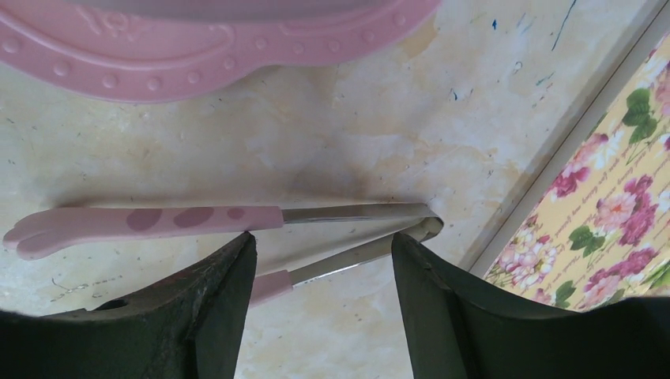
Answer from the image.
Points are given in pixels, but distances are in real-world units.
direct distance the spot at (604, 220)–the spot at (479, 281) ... 8 inches.
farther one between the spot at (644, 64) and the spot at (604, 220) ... The spot at (604, 220).
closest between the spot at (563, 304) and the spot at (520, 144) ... The spot at (520, 144).
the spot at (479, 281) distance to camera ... 4 inches.
